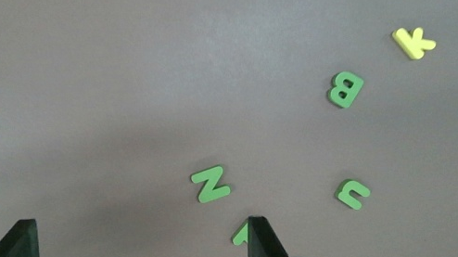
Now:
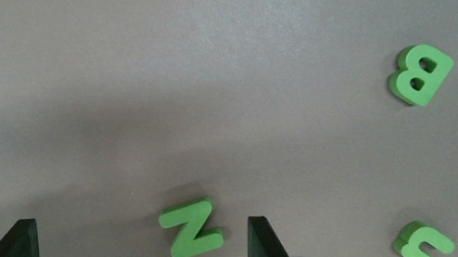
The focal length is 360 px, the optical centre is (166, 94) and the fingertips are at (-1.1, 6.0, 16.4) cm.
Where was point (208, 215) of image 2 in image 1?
[220, 175]
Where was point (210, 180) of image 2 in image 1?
[222, 154]
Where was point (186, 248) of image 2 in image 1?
[208, 195]
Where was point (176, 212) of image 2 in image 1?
[201, 173]
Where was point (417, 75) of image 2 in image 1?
[342, 89]
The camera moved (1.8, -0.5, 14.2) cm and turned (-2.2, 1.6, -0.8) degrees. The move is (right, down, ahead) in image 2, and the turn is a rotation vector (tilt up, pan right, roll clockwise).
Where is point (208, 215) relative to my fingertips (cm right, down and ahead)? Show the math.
In image 1: (220, 175)
Lens distortion: small
With the camera's turn undone = (220, 175) rotated by (2.2, -1.6, 0.8) degrees = (208, 161)
Shift in y = 161 − 215 = -54 px
Pixels from centre = 161 − 94 = 67 px
Depth = (focal length × move down − pixels from centre × move ahead) / shift = (360 × (-0.5) − 67 × 14.2) / (-54) = (-180 − 951.4) / (-54) = -1131.4 / (-54) = 21.0 cm
Right of the camera = (x − centre x) × depth / focal length = (208 − 166) × 21.0 / 360 = 2.5 cm
Down from the camera = (y − centre y) × depth / focal length = (215 − 94) × 21.0 / 360 = 7.1 cm
From the fingertips = (right, down, depth) − fingertips = (2.5, 7.1, 21.0) − (-1.1, 6.0, 16.4) = (3.6, 1.1, 4.6) cm
Between the fingers? no
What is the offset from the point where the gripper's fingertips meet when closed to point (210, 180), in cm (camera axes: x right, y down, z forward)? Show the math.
In image 1: (222, 154)
Lens distortion: small
With the camera's turn undone = (222, 154) rotated by (2.2, -1.6, 0.8) degrees = (211, 140)
Shift in y = 140 − 180 = -40 px
Pixels from centre = 140 − 94 = 46 px
Depth = (focal length × move down − pixels from centre × move ahead) / shift = (360 × (-0.5) − 46 × 14.2) / (-40) = (-180 − 653.2) / (-40) = -833.2 / (-40) = 20.8 cm
Right of the camera = (x − centre x) × depth / focal length = (210 − 166) × 20.8 / 360 = 2.5 cm
Down from the camera = (y − centre y) × depth / focal length = (180 − 94) × 20.8 / 360 = 5.0 cm
From the fingertips = (right, down, depth) − fingertips = (2.5, 5.0, 20.8) − (-1.1, 6.0, 16.4) = (3.6, -1.0, 4.4) cm
Between the fingers? no
